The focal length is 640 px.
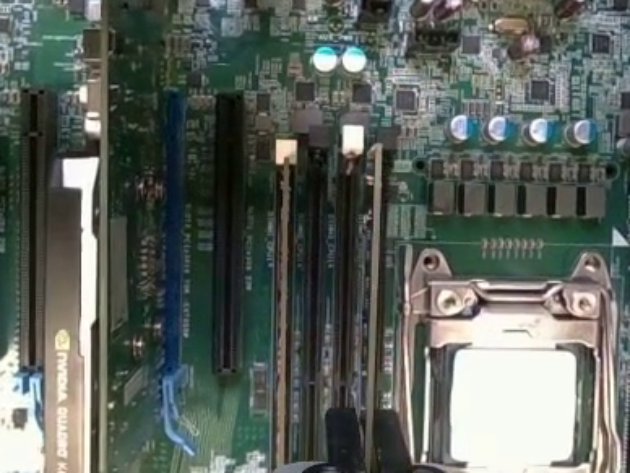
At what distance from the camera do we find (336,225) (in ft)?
0.69

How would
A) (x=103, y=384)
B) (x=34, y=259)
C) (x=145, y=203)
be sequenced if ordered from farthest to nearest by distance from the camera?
(x=34, y=259), (x=145, y=203), (x=103, y=384)

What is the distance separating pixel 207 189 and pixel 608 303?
14.1 centimetres

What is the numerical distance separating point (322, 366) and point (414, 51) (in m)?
0.11

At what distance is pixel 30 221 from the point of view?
0.20 m

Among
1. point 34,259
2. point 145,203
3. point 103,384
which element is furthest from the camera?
point 34,259

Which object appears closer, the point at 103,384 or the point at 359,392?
the point at 103,384

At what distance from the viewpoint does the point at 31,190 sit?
0.20m

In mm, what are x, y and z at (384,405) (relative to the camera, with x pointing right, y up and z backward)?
(23, -57, -215)

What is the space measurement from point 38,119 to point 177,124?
0.04 metres

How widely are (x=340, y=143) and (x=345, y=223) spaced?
0.03m

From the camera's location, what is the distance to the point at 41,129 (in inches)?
7.82

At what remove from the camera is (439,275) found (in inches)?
8.46

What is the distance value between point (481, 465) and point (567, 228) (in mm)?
85

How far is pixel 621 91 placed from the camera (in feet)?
0.71

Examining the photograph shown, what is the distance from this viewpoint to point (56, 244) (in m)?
0.14

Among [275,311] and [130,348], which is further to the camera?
[275,311]

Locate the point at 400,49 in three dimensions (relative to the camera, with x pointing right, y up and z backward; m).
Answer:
(0.028, 0.062, -0.212)

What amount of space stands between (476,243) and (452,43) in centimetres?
6.6

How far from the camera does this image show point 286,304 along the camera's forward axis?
8.30 inches

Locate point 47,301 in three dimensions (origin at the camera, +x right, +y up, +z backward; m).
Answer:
(-0.060, -0.014, -0.142)

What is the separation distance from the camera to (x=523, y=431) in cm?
21.4
